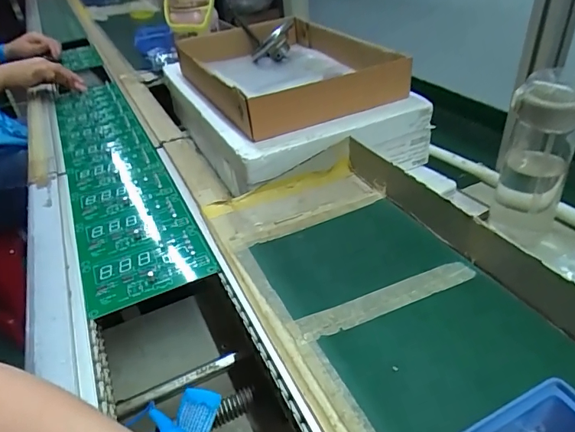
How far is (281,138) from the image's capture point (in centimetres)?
54.7

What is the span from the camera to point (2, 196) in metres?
1.027

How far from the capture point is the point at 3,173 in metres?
1.009

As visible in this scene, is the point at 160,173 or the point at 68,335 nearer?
the point at 68,335

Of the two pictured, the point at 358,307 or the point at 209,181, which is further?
the point at 209,181

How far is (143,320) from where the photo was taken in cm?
52.3

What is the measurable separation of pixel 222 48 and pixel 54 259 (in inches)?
22.13

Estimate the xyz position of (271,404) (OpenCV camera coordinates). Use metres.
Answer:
(-0.014, 0.164, 0.377)

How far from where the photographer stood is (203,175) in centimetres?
55.4

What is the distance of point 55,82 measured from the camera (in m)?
0.931

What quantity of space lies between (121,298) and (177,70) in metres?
0.582

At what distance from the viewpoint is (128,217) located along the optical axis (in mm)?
510

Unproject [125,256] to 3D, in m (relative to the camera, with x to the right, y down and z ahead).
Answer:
(-0.171, 0.042, 0.454)

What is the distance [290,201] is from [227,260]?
11.9 cm

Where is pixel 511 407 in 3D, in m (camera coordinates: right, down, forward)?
(0.120, 0.102, 0.232)

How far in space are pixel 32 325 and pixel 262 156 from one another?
0.289 meters

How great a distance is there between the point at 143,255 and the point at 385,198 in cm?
27.1

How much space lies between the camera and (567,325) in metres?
0.325

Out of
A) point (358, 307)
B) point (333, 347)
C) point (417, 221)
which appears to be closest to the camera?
point (333, 347)

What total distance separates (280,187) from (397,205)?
0.139 meters

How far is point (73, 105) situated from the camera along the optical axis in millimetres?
881

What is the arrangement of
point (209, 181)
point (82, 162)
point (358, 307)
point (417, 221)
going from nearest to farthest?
1. point (358, 307)
2. point (417, 221)
3. point (209, 181)
4. point (82, 162)

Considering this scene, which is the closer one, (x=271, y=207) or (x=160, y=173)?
(x=271, y=207)
